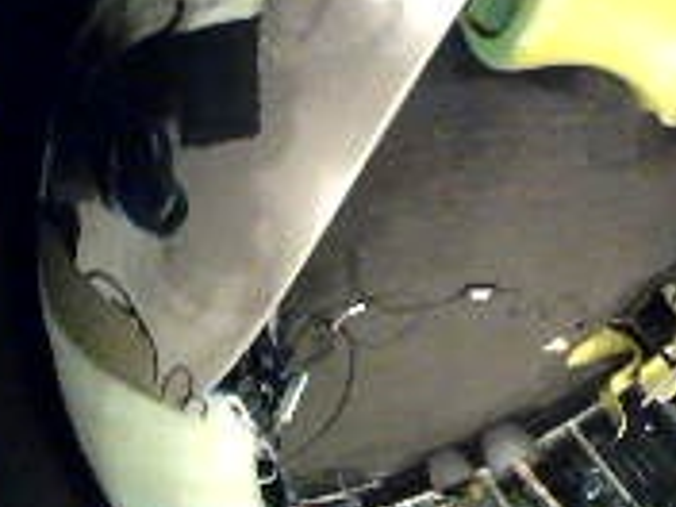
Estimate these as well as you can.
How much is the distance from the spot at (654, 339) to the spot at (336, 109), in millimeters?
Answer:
about 3028 mm
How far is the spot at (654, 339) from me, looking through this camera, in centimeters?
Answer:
about 142.4 cm
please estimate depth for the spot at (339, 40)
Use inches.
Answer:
about 4.8 in
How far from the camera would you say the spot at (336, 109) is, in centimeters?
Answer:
about 14.0 cm
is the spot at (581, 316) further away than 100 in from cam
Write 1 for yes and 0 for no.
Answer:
0
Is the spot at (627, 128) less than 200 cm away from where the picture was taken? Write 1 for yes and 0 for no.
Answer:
1
